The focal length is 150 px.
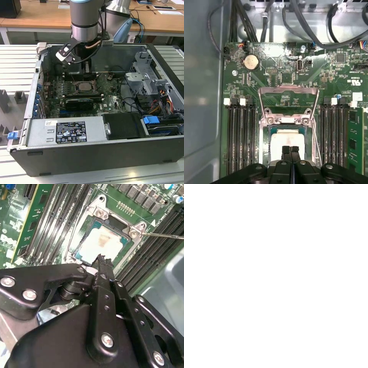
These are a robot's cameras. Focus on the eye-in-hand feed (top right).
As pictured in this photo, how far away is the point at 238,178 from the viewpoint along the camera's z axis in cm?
9.0

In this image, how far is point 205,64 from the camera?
173 mm

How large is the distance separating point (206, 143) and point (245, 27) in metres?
0.166

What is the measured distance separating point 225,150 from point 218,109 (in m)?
0.056

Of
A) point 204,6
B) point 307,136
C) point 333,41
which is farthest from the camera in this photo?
point 333,41

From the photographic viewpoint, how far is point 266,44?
21.4 cm

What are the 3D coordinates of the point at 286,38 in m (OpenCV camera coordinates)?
(0.015, -0.080, 0.227)

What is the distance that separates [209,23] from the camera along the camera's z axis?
17.7 cm

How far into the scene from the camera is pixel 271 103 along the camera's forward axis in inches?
8.18

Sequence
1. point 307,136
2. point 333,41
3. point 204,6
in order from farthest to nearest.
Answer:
point 333,41 → point 307,136 → point 204,6

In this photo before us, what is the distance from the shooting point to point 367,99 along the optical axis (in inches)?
7.88

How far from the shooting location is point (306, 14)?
22.7 cm

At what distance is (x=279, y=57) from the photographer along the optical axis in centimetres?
21.2

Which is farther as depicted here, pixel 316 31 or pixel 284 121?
pixel 316 31

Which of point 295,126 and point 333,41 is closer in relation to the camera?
point 295,126

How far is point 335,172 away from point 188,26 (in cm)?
16.9

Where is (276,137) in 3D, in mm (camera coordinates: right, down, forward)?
(1, 59, 196)

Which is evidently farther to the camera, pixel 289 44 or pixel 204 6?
pixel 289 44

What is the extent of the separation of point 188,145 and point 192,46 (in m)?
0.094

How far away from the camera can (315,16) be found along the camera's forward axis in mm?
226

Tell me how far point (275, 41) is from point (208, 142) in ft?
0.535

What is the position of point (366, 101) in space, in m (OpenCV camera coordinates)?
(0.123, 0.013, 0.200)

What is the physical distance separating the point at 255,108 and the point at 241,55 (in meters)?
0.076
